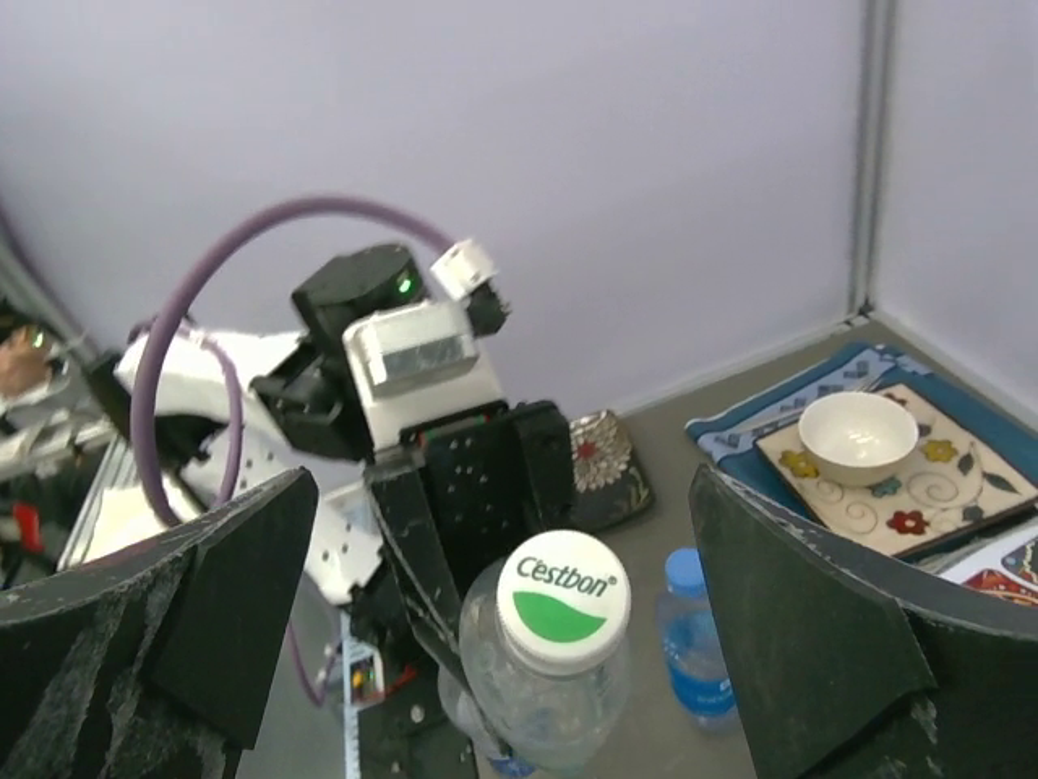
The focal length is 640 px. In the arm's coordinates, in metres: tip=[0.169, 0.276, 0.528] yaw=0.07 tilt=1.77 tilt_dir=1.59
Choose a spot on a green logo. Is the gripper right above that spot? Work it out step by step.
Green logo: at (553, 620)
Going straight down, the gripper lands: below the image
Offset right in the image: about 0.006 m
Offset up in the image: about -0.023 m (measured parallel to the ground, though from here the point appears above the landing spot)
Image right, in the arm's axes = (cos(yaw), sin(yaw)) = (cos(0.07), sin(0.07)) = (0.998, 0.070)
Image up, in the arm's axes = (-sin(yaw), cos(yaw)) = (-0.070, 0.998)
Move = offset right * image right + offset up * image up = 0.006 * (0.998, 0.070) + (-0.023) * (-0.070, 0.998) = (0.008, -0.023) m
Target = tip + move = (0.169, 0.276) + (0.008, -0.023) = (0.177, 0.253) m
Length of the move = sqrt(0.008^2 + (-0.023)^2) = 0.024 m
Lined up (within 0.02 m)? 0.024 >= 0.02, so no
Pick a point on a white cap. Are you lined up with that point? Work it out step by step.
White cap: at (563, 588)
Going straight down, the gripper lands: below the image
Offset right in the image: about 0.010 m
Offset up in the image: about -0.017 m (measured parallel to the ground, though from here the point appears above the landing spot)
Image right, in the arm's axes = (cos(yaw), sin(yaw)) = (cos(0.07), sin(0.07)) = (0.998, 0.070)
Image up, in the arm's axes = (-sin(yaw), cos(yaw)) = (-0.070, 0.998)
Move = offset right * image right + offset up * image up = 0.010 * (0.998, 0.070) + (-0.017) * (-0.070, 0.998) = (0.011, -0.016) m
Target = tip + move = (0.169, 0.276) + (0.011, -0.016) = (0.180, 0.260) m
Length of the move = sqrt(0.011^2 + (-0.016)^2) = 0.019 m
Lined up (within 0.02 m)? 0.019 < 0.02, so yes
